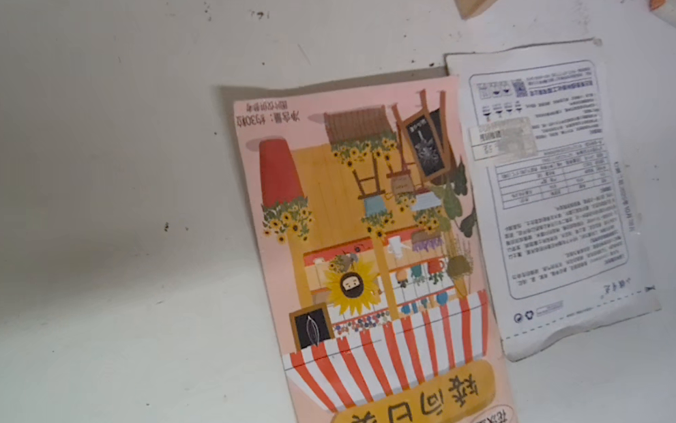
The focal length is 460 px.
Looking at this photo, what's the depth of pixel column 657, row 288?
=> 10.9 in.
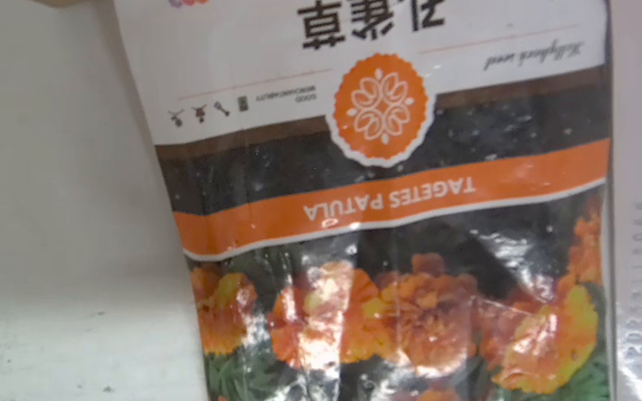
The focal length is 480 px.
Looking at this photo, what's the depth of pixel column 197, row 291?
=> 4.7 in.
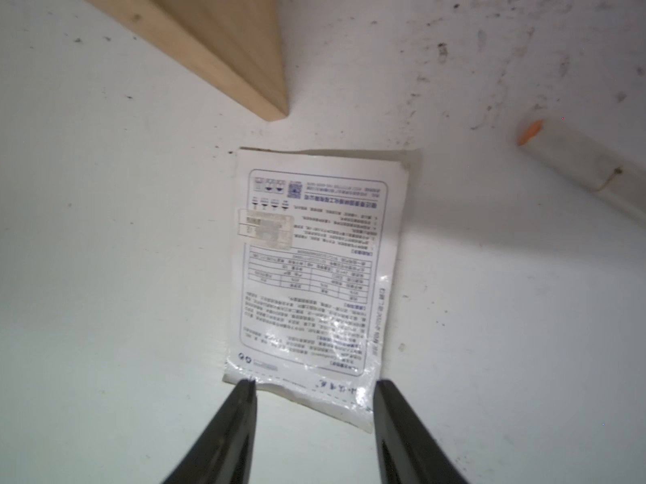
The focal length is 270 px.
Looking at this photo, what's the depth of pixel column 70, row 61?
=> 7.3 in.
